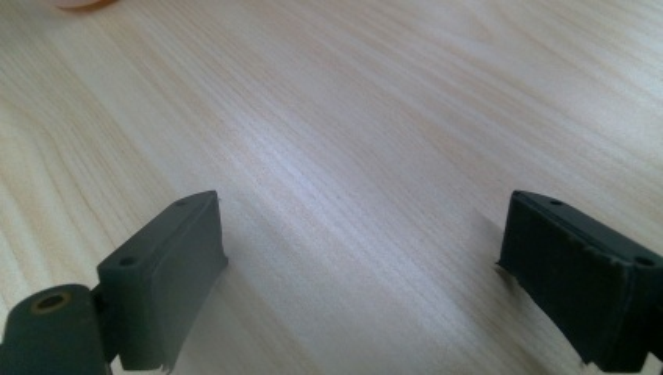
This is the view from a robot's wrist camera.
**I want to know how far pixel [546, 302] is from the camera. No need to be exact.**
7 centimetres.

**Could you check which is nearer to the camera, pixel [412, 263] or pixel [116, 63]?**
Pixel [412, 263].

**Find the distance between pixel [369, 124] and pixel [116, 63]. No need to be exact.**
11 centimetres.

**How far off is pixel [645, 116] from pixel [174, 344]? No need to be exact.**
17 centimetres.

**How much larger is the depth of pixel [369, 124] than that of pixel [174, 344]? No need to be exact.**
6 centimetres.

